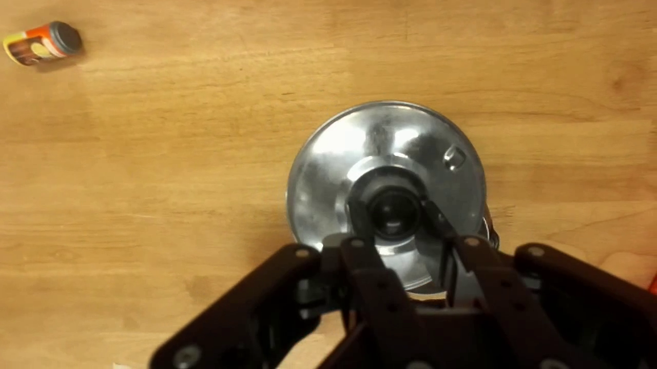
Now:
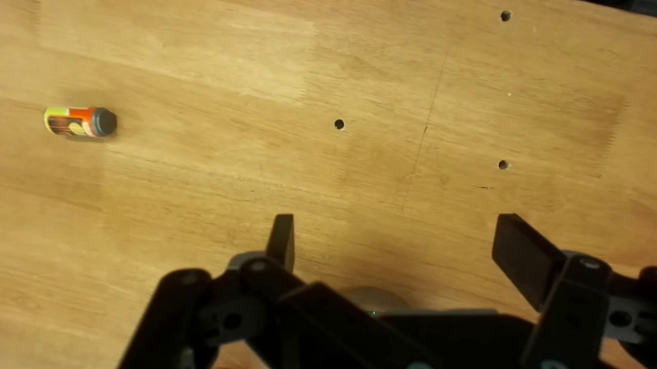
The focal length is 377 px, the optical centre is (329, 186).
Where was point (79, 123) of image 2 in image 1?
[40, 42]
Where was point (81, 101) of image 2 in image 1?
[36, 23]
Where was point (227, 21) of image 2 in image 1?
out of view
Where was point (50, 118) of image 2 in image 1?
[11, 47]
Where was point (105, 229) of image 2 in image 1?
[110, 158]
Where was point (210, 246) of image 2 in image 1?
[217, 144]
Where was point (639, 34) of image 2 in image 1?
out of view
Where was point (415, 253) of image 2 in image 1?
[433, 85]
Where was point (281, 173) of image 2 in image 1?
[265, 39]
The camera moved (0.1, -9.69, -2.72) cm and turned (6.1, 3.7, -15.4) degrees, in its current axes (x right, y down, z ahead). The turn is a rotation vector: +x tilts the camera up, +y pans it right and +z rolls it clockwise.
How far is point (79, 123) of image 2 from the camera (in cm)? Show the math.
In image 1: (40, 42)
Lens distortion: small
Without the rotation = (40, 42) rotated by (-6.1, -3.7, 15.4) degrees = (59, 6)
Parallax in y = 6 - 123 = -117 px
Pixels from centre = 6 - 186 = -180 px
Depth = (focal length × move down - pixels from centre × move ahead) / parallax = (377 × (-9.69) - (-180) × (-2.72)) / (-117) = (-3653.13 - 489.6) / (-117) = -4142.73 / (-117) = 35.4 cm
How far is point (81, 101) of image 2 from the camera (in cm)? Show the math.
In image 1: (36, 23)
Lens distortion: small
Without the rotation = (36, 23) rotated by (-6.1, -3.7, 15.4) degrees = (61, -12)
Parallax in y = -12 - 101 = -113 px
Pixels from centre = -12 - 186 = -198 px
Depth = (focal length × move down - pixels from centre × move ahead) / parallax = (377 × (-9.69) - (-198) × (-2.72)) / (-113) = (-3653.13 - 538.56) / (-113) = -4191.69 / (-113) = 37.1 cm
